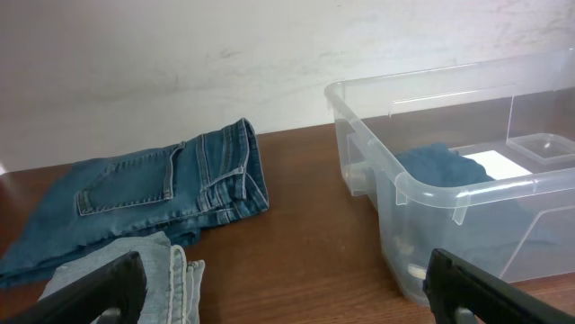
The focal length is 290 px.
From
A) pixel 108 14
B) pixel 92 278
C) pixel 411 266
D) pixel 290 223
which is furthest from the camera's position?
pixel 108 14

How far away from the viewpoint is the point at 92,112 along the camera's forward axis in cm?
59.0

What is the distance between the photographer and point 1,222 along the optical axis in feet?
1.500

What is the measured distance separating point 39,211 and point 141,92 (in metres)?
0.276

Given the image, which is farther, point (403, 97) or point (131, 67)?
point (131, 67)

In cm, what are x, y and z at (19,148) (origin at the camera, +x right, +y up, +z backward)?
(-56.3, 3.1, -60.2)

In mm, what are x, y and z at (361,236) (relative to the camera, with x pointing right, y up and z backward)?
(85, -86, -341)

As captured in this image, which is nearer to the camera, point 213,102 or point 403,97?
point 403,97

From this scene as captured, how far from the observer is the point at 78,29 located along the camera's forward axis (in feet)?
1.714

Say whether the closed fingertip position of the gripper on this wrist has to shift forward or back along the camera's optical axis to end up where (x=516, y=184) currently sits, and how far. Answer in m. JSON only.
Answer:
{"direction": "forward", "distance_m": 0.086}

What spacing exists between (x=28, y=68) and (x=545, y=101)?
895 millimetres

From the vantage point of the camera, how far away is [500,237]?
0.215m

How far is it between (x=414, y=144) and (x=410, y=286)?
26.8 centimetres

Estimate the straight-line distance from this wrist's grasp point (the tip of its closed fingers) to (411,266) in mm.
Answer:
188

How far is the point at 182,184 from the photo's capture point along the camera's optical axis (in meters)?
0.417

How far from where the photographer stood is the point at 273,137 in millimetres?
622

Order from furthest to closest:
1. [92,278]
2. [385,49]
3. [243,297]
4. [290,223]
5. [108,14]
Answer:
1. [385,49]
2. [108,14]
3. [290,223]
4. [243,297]
5. [92,278]

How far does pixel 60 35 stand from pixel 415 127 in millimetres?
638

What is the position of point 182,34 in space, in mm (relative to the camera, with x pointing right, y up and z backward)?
(-201, 242, -548)

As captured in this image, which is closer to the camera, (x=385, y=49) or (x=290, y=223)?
(x=290, y=223)

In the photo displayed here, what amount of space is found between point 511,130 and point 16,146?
93.8cm

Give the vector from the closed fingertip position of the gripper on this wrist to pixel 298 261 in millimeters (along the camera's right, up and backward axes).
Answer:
(11, -74, -225)

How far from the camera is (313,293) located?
0.927 ft

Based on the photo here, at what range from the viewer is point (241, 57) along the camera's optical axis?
1.897 feet

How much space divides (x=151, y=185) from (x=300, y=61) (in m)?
0.369

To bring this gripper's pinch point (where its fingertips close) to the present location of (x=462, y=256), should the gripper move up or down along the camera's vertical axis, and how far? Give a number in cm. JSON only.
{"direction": "down", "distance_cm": 3.7}

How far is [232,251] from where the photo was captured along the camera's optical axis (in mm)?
345
